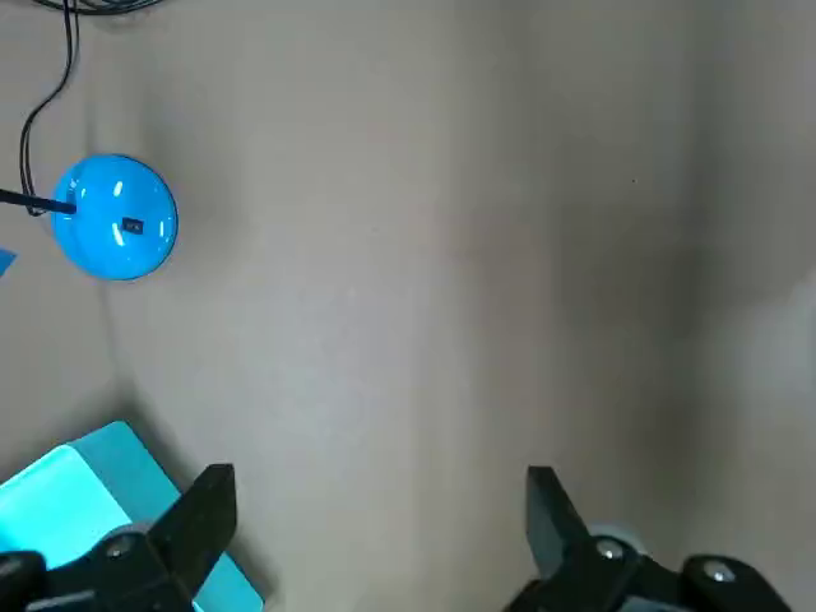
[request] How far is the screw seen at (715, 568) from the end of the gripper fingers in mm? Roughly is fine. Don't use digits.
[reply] Ninety-two millimetres.
